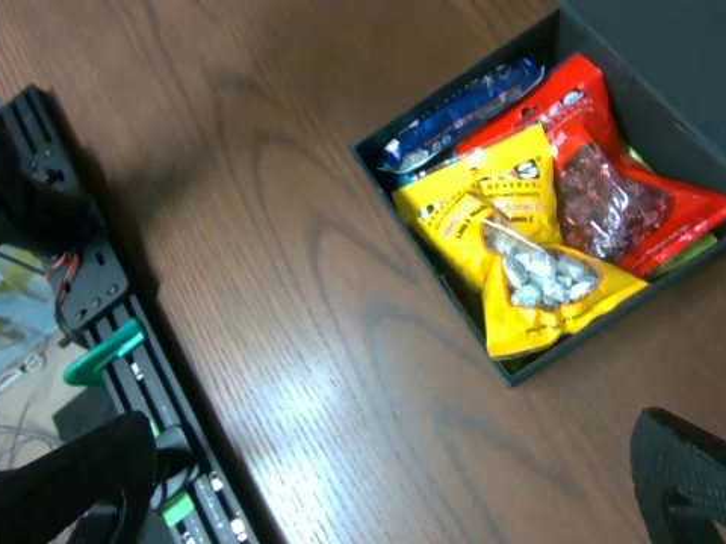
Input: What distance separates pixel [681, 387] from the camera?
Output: The camera is 32.6 centimeters from pixel [681, 387].
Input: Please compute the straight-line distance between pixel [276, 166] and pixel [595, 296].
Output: 30.4 centimeters or so.
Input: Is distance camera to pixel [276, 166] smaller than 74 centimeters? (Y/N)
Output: Y.
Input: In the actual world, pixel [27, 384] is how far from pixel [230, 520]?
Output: Straight line: 145.2 centimeters.
